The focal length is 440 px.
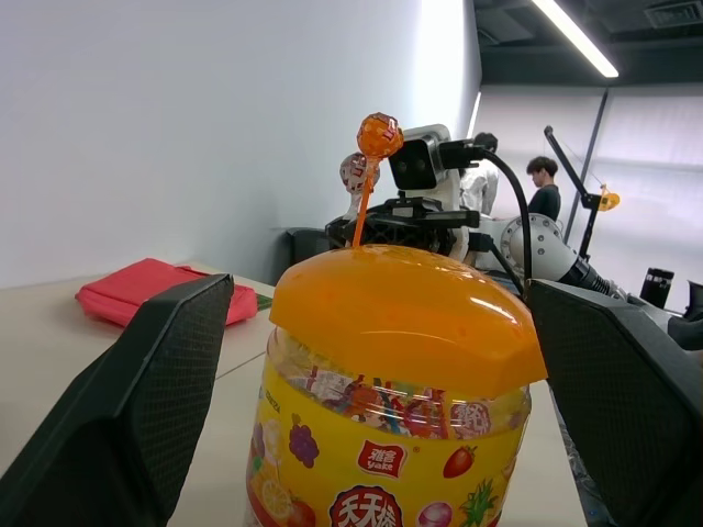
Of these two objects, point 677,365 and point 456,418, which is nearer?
point 677,365

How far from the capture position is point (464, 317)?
161 mm

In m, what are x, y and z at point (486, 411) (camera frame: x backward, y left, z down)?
(-0.164, -0.051, 0.055)

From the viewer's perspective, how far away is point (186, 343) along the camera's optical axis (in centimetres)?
7.3

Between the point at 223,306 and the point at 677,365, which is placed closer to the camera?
the point at 677,365

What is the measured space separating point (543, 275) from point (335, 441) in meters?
0.303

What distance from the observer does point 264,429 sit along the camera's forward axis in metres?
0.190

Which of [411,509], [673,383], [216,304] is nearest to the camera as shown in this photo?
[673,383]

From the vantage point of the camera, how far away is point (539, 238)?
0.401 meters

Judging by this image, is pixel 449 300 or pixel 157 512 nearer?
pixel 157 512

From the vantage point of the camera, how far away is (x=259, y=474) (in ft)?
0.625

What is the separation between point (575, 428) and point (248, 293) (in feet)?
2.059

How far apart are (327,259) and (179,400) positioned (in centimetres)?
14.0

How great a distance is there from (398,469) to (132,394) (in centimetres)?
12.5

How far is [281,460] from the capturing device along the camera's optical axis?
0.178m

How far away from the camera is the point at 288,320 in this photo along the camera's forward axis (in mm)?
189

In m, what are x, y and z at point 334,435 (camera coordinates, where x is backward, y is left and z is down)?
(-0.163, 0.006, 0.064)

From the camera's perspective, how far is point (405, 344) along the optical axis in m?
0.159

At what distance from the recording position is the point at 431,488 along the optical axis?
16.0cm

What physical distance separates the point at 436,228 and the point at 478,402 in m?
0.155

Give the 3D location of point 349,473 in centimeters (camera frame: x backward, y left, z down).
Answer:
(-16.2, 0.0, 7.8)

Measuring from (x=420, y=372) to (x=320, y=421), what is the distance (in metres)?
0.043

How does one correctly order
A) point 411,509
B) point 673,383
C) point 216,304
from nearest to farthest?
point 673,383
point 216,304
point 411,509
